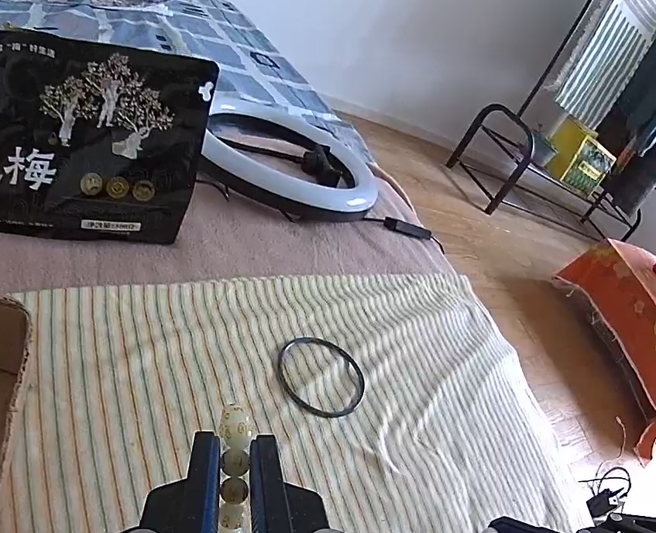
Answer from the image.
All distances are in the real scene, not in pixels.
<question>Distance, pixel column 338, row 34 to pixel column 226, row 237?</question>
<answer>Around 5.0 feet.</answer>
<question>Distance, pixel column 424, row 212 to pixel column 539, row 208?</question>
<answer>Around 3.7 feet.</answer>
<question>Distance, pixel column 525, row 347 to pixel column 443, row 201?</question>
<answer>Around 2.1 feet.</answer>
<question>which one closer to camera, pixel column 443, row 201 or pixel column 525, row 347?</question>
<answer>Pixel column 525, row 347.</answer>
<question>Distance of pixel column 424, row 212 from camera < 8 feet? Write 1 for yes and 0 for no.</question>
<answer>1</answer>
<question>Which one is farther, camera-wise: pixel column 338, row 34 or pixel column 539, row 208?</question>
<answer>Pixel column 539, row 208.</answer>
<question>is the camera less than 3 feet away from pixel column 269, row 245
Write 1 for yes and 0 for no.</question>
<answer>1</answer>
